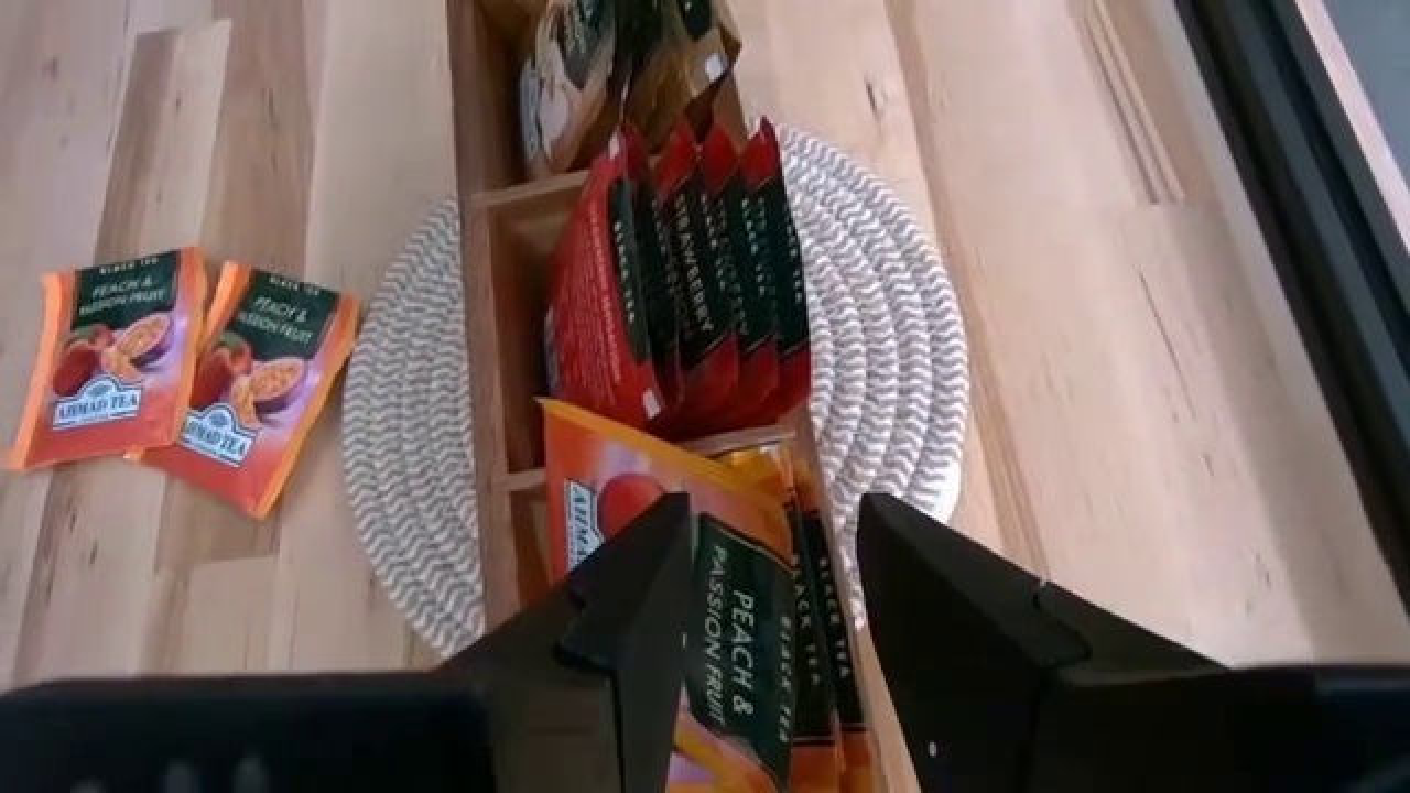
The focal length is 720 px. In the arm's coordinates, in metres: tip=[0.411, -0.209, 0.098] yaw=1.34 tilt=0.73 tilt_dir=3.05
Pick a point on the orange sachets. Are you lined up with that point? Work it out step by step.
Orange sachets: at (728, 582)
Where the gripper would land if it went straight down: (792, 548)
Offset right in the picture ≈ -0.012 m
Offset up in the picture ≈ -0.007 m
Picture right, in the arm's axes = (cos(yaw), sin(yaw)) = (cos(1.34), sin(1.34)) = (0.229, 0.973)
Picture up, in the arm's axes = (-sin(yaw), cos(yaw)) = (-0.973, 0.229)
Move = offset right × picture right + offset up × picture up = -0.012 × (0.229, 0.973) + (-0.007) × (-0.973, 0.229) = (0.004, -0.013) m
Goal = tip + move = (0.411, -0.209) + (0.004, -0.013) = (0.415, -0.222) m
Distance to move = √(0.004² + (-0.013)²) = 0.014 m
Lined up (within 0.02 m)? 0.014 < 0.02, so yes
